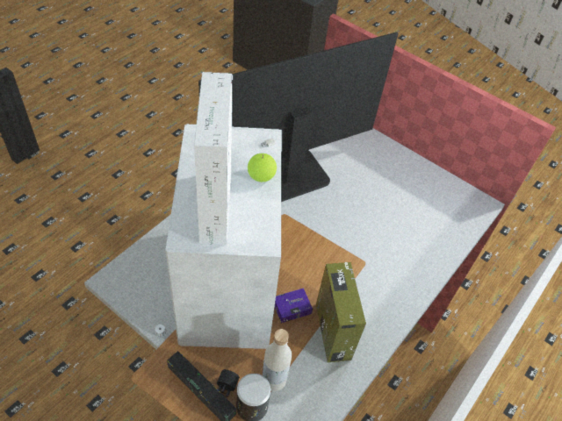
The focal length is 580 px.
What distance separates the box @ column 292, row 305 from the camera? 1.50 m
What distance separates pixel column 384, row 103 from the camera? 1.90 m
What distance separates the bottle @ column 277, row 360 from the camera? 1.27 m
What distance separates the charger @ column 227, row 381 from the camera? 1.35 m
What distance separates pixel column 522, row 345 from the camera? 2.48 m
